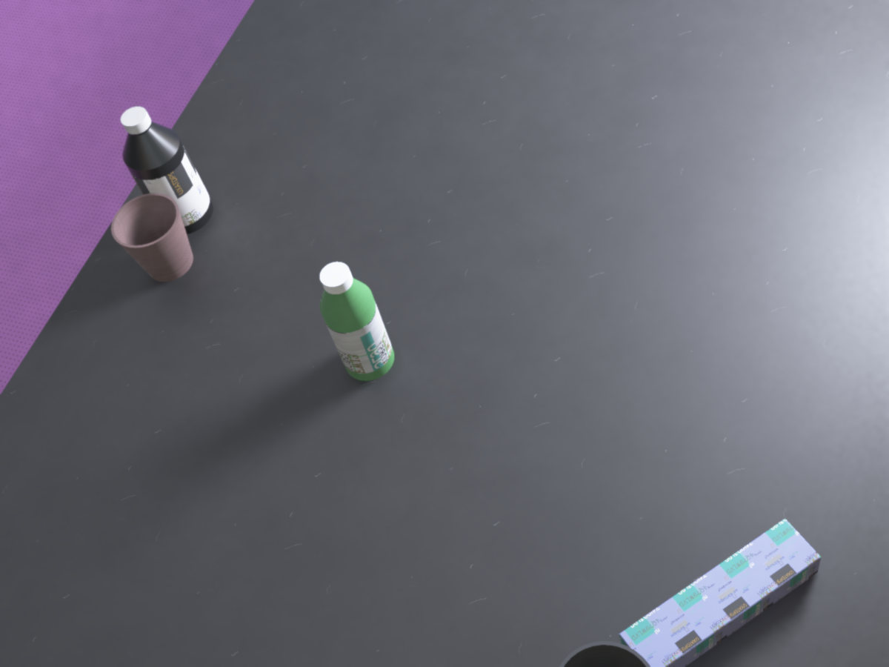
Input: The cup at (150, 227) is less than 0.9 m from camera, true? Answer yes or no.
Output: No.
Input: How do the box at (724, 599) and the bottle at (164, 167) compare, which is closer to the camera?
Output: The box.
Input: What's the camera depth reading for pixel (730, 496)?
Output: ~1.10 m.
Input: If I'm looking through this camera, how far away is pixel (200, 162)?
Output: ~1.48 m.
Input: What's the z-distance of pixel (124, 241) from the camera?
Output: ~1.34 m.
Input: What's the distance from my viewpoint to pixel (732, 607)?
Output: ~1.00 m.
